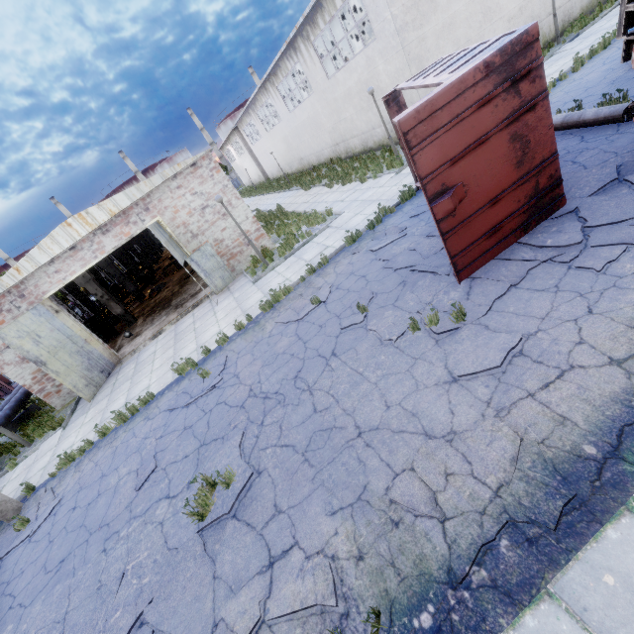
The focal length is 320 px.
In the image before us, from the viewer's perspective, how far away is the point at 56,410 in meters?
14.6

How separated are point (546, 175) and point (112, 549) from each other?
10.4 metres

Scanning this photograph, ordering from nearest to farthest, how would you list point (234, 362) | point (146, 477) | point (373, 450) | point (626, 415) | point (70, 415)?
point (626, 415), point (373, 450), point (146, 477), point (234, 362), point (70, 415)

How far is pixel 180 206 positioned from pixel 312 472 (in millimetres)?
13093

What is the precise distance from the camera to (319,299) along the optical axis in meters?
8.51

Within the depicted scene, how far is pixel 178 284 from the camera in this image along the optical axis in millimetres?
21734

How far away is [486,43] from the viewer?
591 cm

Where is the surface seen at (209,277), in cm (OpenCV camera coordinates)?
(-475, -173, 1400)

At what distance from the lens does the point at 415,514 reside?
11.7ft

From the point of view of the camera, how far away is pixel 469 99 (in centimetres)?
487

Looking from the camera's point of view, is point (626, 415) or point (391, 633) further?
point (626, 415)

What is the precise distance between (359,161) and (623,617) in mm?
20358

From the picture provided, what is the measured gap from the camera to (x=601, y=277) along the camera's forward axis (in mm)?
4594

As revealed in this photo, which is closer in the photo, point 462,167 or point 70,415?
point 462,167

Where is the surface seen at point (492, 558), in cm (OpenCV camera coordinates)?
(164, 225, 295)

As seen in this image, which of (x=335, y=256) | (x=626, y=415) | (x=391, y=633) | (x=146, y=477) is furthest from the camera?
(x=335, y=256)

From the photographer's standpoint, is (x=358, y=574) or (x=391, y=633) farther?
(x=358, y=574)

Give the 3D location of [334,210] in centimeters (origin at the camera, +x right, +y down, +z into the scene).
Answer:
(83, -511, 1520)

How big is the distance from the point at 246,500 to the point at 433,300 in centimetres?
481

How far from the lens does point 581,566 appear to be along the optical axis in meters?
2.63

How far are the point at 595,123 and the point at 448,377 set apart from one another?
813cm

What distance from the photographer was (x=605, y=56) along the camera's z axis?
1134 centimetres

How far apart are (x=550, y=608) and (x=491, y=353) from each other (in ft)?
9.09
